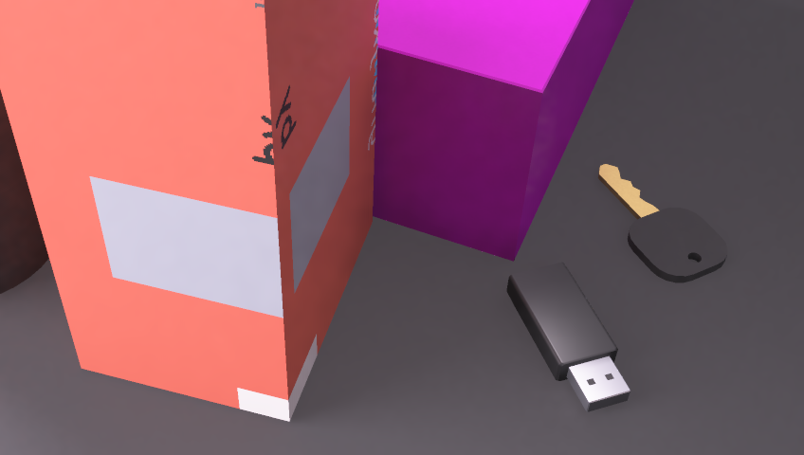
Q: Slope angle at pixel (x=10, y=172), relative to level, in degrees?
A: 82
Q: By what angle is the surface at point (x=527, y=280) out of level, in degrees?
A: 1
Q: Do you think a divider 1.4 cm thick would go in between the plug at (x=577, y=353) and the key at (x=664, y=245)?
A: yes
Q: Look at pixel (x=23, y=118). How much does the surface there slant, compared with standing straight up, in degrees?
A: 0
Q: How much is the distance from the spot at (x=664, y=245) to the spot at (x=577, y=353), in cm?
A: 5.5
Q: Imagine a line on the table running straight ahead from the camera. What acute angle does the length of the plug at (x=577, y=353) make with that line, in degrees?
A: 22
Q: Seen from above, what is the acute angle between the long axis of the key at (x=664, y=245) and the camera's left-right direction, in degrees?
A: 62
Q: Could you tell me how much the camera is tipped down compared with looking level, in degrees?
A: 45
